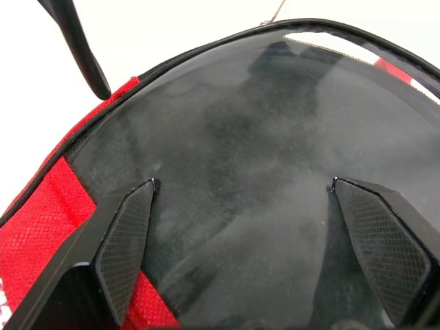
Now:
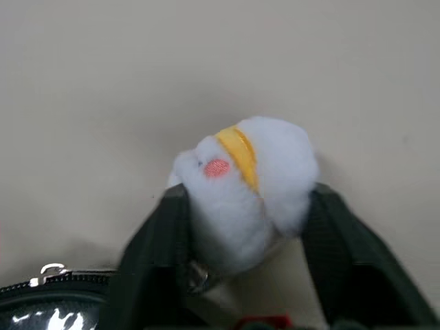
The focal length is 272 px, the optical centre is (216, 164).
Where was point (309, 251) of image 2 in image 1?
on the gripper
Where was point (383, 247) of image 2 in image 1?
on the gripper
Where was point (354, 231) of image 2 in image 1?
on the gripper
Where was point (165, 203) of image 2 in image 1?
on the gripper
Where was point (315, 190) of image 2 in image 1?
on the gripper
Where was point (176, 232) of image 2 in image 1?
on the gripper
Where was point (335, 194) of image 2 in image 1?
on the gripper
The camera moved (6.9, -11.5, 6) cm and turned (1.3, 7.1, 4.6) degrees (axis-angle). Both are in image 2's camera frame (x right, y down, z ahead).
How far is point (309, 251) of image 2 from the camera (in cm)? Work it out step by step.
In image 1: it moves with the camera, so can't triangulate
Estimated depth ≈ 8.2 cm
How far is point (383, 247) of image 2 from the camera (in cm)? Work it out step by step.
In image 1: it moves with the camera, so can't triangulate
Estimated depth ≈ 6.7 cm
